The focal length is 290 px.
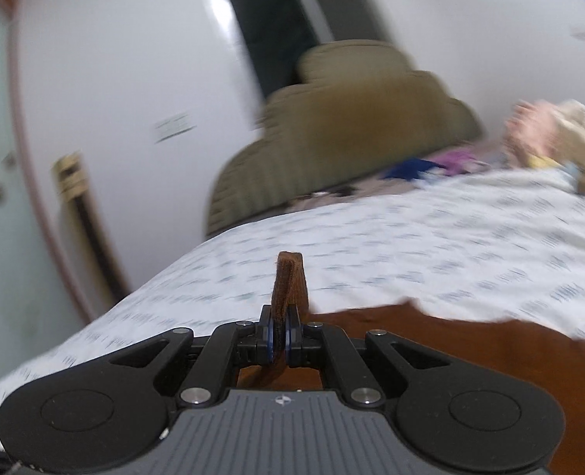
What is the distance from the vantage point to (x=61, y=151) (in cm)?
99.0

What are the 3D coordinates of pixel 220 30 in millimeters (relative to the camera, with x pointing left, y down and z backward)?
(358, -1069, -1179)

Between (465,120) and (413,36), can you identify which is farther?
(465,120)

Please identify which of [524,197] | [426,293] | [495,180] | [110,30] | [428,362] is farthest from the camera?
[110,30]

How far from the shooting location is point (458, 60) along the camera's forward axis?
5.565 ft

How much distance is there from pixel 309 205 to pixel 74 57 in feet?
4.637

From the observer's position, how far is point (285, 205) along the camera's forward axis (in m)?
1.341

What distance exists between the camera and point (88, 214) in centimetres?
90.5

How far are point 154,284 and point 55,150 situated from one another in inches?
37.66

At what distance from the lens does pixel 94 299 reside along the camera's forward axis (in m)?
1.149

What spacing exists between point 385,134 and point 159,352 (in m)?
1.673

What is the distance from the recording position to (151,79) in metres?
1.100

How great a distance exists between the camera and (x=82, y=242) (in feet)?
2.968

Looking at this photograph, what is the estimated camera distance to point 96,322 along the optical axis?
545mm

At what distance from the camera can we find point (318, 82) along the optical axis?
1.340m

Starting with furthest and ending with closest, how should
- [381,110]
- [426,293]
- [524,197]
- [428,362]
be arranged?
[381,110] > [524,197] > [426,293] > [428,362]

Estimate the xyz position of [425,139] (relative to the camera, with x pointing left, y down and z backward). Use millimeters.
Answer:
(-852, -627, -1633)

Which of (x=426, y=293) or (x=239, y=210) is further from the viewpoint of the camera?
(x=239, y=210)

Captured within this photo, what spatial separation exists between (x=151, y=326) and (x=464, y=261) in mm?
512

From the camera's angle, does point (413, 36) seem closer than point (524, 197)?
No

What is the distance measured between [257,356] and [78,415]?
0.062m

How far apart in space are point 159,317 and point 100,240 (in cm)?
70.6

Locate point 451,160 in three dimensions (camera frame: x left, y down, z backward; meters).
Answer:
(-0.682, -0.330, -1.079)
